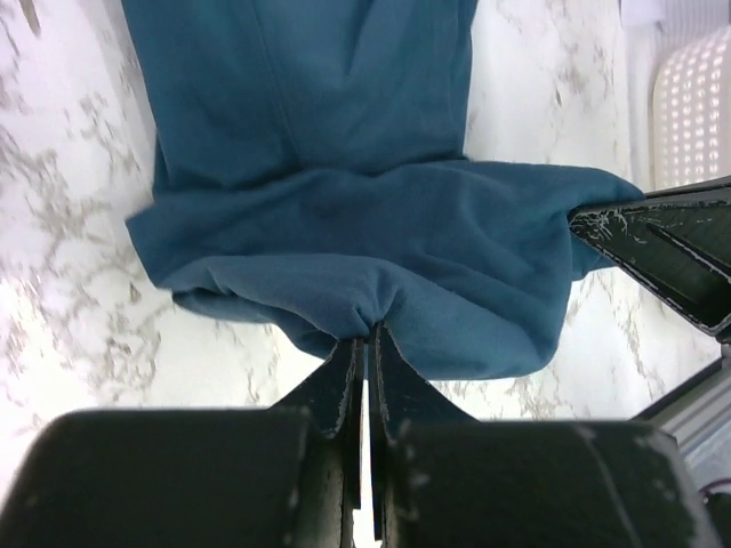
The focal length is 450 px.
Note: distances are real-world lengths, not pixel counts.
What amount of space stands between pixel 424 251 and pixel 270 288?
9.6cm

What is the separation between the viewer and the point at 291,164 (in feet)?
0.88

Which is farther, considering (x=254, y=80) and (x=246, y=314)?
(x=254, y=80)

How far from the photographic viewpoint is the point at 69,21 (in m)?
0.22

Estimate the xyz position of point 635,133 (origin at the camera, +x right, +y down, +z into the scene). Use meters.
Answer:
(0.271, -0.147, 0.455)

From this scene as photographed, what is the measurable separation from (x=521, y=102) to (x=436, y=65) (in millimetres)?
106

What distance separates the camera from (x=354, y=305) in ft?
0.45

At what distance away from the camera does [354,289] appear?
141 millimetres

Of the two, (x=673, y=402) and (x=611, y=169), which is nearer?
(x=611, y=169)

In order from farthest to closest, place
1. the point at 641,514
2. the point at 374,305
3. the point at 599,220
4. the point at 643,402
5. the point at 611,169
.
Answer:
1. the point at 643,402
2. the point at 611,169
3. the point at 599,220
4. the point at 374,305
5. the point at 641,514

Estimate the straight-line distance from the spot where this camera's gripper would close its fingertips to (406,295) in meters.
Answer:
0.02

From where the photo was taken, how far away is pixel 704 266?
0.20 metres

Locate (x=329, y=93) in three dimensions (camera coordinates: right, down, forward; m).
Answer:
(-0.025, -0.108, 0.264)

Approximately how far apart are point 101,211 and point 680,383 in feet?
2.11

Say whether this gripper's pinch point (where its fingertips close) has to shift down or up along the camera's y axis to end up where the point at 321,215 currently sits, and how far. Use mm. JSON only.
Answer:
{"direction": "up", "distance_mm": 54}

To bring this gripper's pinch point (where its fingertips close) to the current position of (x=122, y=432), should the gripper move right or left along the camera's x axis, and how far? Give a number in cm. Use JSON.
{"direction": "left", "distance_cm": 1.7}

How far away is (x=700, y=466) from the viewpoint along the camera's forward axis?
60.0 centimetres

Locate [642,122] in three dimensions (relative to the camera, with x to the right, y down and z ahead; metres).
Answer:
(0.280, -0.158, 0.459)

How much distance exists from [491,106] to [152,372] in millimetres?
313

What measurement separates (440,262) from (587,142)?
0.946ft

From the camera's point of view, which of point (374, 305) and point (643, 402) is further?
point (643, 402)

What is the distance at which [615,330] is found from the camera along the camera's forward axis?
476 mm

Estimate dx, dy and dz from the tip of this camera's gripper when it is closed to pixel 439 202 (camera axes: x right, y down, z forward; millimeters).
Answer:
(37, -57, 89)

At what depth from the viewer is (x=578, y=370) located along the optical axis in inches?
17.81

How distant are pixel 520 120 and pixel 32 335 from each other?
0.37 meters

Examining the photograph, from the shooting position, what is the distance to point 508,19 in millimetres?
359

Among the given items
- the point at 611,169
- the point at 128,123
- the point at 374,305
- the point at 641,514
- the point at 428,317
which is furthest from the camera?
the point at 611,169
